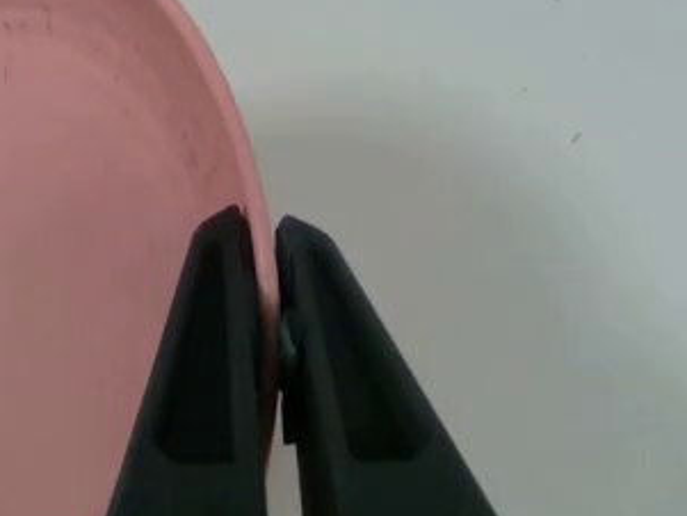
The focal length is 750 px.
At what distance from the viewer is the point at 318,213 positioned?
24.5 cm

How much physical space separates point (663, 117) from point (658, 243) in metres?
0.042

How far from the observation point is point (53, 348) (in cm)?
14.2

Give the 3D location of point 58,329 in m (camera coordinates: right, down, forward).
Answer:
(-0.058, 0.015, 0.142)

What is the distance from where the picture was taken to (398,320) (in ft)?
0.752

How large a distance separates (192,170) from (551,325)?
133 mm

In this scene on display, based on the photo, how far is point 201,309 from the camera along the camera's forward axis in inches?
3.80

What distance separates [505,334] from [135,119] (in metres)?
0.133

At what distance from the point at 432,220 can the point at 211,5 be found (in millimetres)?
120

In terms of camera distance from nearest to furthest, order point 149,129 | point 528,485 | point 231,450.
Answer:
1. point 231,450
2. point 149,129
3. point 528,485

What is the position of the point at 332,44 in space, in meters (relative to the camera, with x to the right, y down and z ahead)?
(-0.005, -0.075, 0.266)

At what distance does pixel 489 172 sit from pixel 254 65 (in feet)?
0.297

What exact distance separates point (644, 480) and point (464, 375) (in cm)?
5.2

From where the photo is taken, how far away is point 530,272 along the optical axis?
0.764 feet

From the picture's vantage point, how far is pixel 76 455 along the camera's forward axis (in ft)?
0.454

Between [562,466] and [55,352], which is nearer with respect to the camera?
[55,352]

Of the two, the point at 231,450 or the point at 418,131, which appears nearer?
the point at 231,450

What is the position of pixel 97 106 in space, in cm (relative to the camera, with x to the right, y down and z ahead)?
(-4.8, -3.0, 13.9)

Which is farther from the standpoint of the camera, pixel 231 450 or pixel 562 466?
pixel 562 466

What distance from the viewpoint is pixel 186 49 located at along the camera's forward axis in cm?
11.7

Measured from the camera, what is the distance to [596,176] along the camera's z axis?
0.243 metres

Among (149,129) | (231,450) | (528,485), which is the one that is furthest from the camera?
(528,485)

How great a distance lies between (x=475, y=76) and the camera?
0.846 feet
